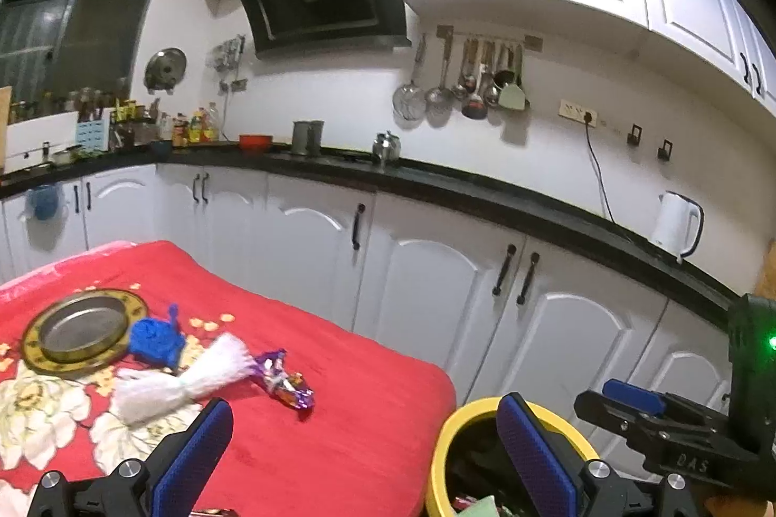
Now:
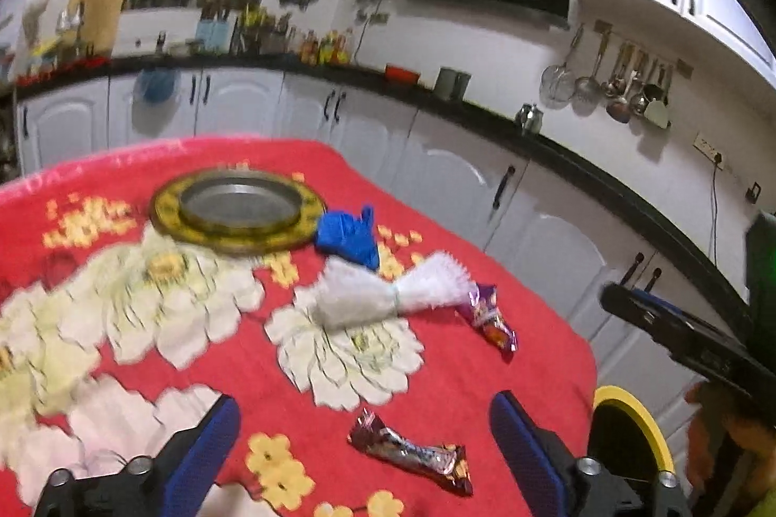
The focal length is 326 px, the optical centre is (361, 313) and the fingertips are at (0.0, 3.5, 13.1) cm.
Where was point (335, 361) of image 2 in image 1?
[133, 451]
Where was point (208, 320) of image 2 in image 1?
[55, 433]
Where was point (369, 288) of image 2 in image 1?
[152, 387]
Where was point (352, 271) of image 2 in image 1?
[142, 375]
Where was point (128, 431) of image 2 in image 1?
[17, 515]
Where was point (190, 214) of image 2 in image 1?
[45, 348]
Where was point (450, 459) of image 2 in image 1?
out of view
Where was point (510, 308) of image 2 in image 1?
[319, 361]
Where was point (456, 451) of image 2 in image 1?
[221, 514]
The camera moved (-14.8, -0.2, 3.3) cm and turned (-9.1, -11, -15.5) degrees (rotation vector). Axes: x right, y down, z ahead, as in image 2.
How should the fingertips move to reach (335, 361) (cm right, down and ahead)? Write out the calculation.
Same point in image 1: (133, 451)
Lens distortion: too large to triangulate
Estimated depth: about 21.5 cm
Right of the camera = (x - centre x) * depth / focal length = (335 - 361) * 21.5 / 326 = -1.7 cm
Down from the camera = (y - centre y) * depth / focal length = (361 - 313) * 21.5 / 326 = 3.2 cm
Offset = (right, down, depth) - fingertips = (-1.7, 3.2, 21.5) - (0.0, 3.5, 13.1) = (-1.7, -0.3, 8.4) cm
Between the fingers? no
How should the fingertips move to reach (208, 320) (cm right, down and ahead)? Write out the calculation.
Same point in image 1: (55, 433)
Lens distortion: too large to triangulate
Estimated depth: about 20.5 cm
Right of the camera: about -10.4 cm
Down from the camera: about 0.5 cm
Offset = (right, down, depth) - fingertips = (-10.4, 0.5, 20.5) - (0.0, 3.5, 13.1) = (-10.4, -3.0, 7.4) cm
Between the fingers? no
